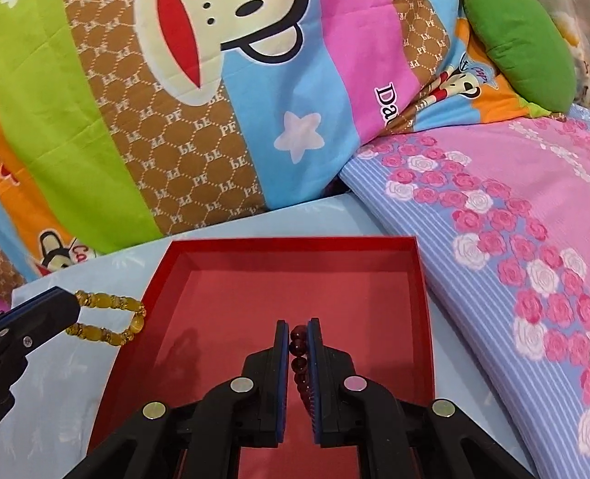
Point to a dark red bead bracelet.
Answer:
(300,364)

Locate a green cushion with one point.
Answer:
[522, 39]

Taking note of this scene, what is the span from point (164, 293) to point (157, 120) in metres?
0.182

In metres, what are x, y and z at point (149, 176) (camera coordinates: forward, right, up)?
(0.293, -0.167, 0.075)

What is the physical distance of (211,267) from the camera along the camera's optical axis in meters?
0.295

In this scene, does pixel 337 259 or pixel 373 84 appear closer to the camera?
pixel 337 259

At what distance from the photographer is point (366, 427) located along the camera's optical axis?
2.32 inches

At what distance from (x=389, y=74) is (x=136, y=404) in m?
0.469

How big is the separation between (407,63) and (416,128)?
98mm

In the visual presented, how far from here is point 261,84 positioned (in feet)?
0.873

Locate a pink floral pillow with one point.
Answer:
(549, 250)

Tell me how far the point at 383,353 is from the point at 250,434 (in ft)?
0.560

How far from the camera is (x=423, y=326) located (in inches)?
6.95

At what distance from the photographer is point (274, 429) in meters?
0.062

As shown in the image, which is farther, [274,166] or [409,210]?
[274,166]

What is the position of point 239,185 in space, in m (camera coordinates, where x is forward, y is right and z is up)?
(0.316, -0.063, 0.061)

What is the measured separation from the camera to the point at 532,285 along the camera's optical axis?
17.6 cm

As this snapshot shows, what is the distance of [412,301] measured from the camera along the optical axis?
22.2 cm

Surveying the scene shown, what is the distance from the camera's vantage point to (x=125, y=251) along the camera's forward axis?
1.083 ft

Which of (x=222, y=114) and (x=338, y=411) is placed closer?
(x=338, y=411)
